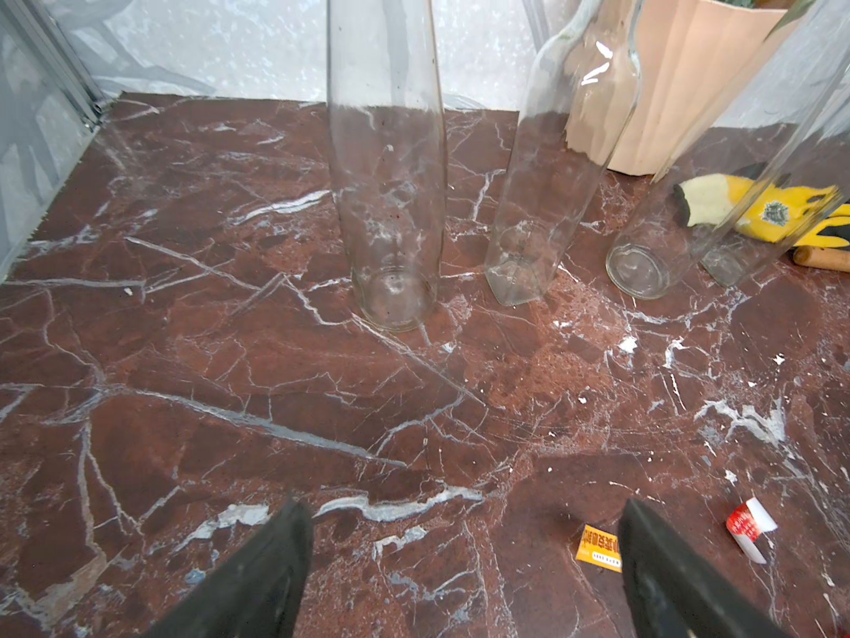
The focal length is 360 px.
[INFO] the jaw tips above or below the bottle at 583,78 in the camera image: below
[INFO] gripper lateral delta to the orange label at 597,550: 9.3 cm right
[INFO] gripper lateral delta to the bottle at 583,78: 6.6 cm right
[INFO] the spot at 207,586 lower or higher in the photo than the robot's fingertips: lower
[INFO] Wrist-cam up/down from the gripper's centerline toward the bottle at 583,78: up
